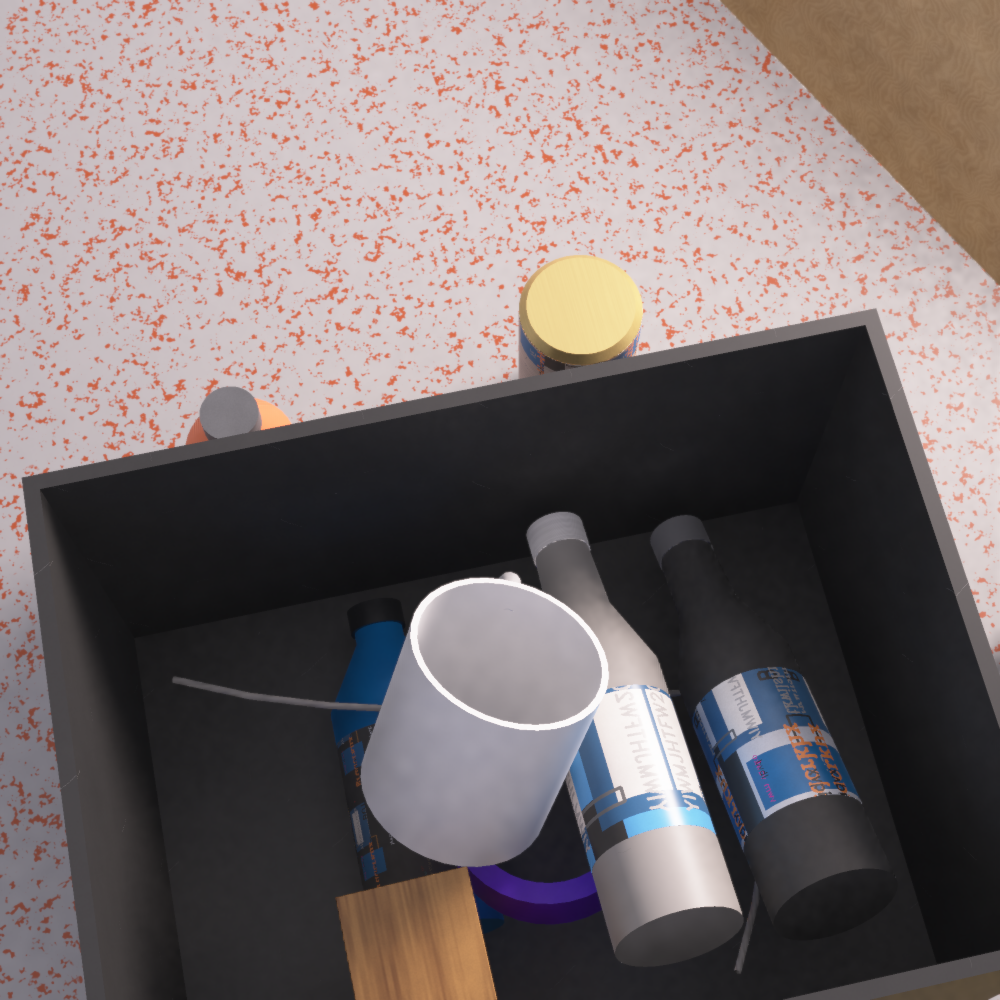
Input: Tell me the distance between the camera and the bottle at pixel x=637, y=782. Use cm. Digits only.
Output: 81.4
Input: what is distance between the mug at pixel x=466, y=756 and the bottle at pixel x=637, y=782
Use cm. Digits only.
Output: 8.8
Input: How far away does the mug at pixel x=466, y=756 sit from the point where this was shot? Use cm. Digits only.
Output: 77.5
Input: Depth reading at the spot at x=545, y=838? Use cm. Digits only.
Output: 95.8
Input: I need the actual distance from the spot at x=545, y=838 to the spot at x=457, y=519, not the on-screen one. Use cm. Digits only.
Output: 17.8
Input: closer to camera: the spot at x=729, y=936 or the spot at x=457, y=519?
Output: spot at x=729, y=936
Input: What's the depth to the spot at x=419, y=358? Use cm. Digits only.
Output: 107.1
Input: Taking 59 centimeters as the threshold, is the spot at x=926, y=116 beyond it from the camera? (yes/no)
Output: yes
